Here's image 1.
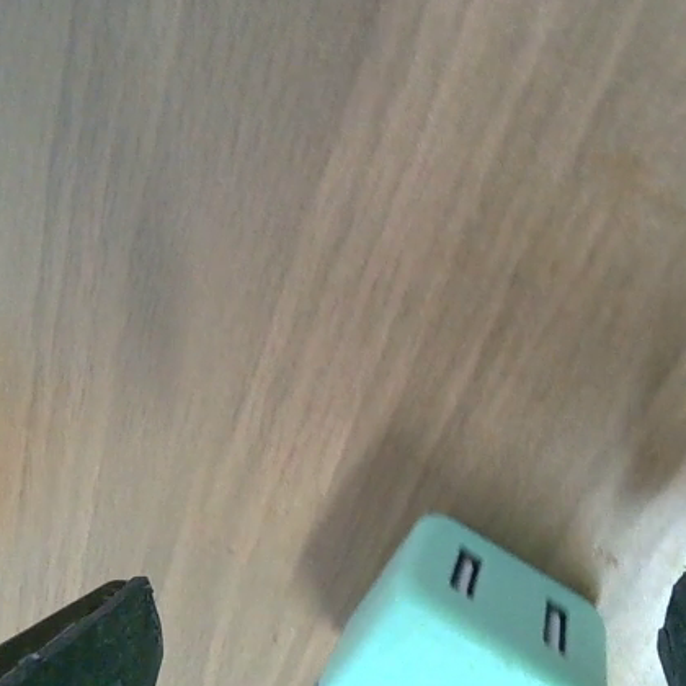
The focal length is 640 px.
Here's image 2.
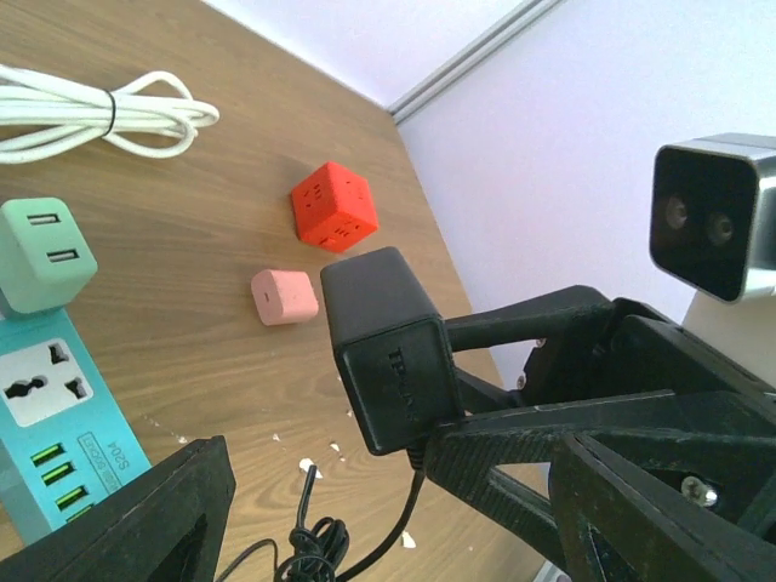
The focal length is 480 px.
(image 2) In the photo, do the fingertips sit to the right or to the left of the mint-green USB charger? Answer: right
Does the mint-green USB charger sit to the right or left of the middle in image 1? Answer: right
